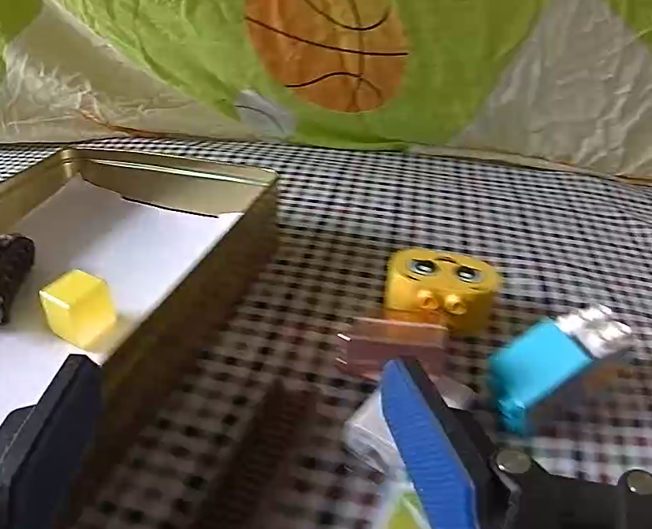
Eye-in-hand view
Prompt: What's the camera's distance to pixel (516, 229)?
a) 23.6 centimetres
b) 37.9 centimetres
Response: b)

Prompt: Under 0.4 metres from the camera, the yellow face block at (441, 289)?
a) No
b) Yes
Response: b)

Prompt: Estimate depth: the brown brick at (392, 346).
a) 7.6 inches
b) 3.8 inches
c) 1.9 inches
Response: a)

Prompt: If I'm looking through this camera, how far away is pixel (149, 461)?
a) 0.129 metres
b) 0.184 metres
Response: b)

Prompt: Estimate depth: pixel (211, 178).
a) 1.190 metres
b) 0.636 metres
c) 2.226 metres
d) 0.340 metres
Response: d)

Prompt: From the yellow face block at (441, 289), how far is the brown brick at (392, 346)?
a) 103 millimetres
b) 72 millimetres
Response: b)

